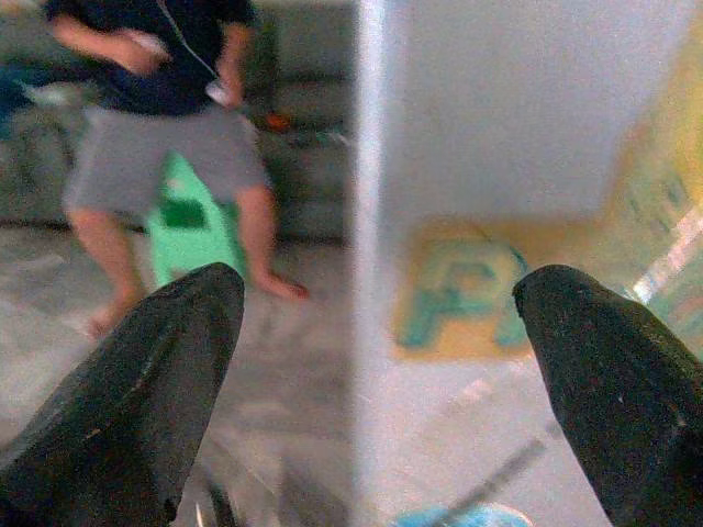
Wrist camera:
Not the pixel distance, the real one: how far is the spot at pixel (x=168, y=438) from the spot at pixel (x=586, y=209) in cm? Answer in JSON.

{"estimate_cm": 12.0}

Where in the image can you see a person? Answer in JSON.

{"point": [166, 132]}

